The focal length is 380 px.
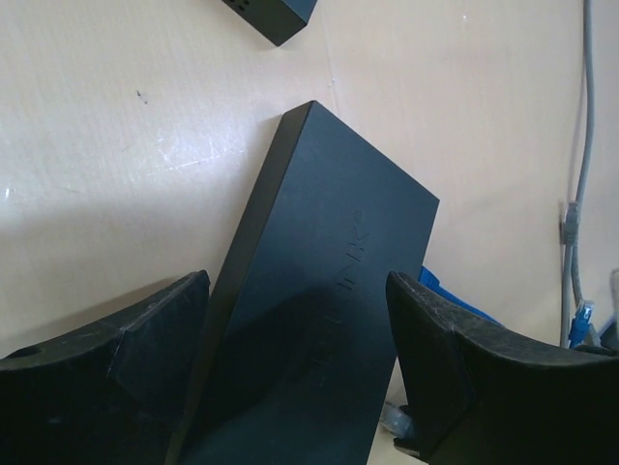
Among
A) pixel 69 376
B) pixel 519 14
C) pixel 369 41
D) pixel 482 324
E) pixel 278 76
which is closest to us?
pixel 69 376

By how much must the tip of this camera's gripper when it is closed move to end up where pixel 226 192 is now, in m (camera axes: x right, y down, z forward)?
(-0.031, -0.036, 0.015)

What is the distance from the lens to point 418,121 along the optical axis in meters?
0.240

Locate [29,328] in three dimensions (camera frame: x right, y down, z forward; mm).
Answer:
(-93, 30, 124)

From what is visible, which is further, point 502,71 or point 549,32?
point 549,32

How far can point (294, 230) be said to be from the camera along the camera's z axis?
156 millimetres

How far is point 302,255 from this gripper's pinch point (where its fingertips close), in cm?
1.3

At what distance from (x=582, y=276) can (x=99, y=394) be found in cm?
47.1

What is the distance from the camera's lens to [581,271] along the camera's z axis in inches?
15.89

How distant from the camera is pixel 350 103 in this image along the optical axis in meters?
0.206

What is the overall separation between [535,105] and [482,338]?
0.336 metres

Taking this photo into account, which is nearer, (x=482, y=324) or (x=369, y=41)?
(x=482, y=324)

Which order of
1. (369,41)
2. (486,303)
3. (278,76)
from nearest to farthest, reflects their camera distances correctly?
(278,76)
(369,41)
(486,303)

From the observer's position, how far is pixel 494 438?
0.068 m

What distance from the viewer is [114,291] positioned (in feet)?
0.454

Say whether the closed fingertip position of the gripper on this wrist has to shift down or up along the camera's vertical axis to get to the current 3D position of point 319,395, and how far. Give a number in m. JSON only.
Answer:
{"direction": "down", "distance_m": 0.052}

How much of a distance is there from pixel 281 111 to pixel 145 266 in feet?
0.308

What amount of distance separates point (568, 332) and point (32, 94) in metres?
0.459

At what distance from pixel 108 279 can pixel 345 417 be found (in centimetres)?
11.8

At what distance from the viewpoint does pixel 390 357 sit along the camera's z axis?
0.191 metres

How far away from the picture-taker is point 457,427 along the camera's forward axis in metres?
0.081

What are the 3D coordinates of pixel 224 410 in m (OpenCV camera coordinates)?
(-0.032, 0.063, 0.138)

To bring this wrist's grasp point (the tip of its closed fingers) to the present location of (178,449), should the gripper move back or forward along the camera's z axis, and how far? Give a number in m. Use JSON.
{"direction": "back", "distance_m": 0.020}

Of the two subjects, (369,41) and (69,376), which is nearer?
(69,376)

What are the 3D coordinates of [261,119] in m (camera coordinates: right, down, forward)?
(-0.023, -0.054, 0.174)

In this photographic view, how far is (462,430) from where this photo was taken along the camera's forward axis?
78mm

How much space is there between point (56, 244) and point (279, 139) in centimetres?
9.6
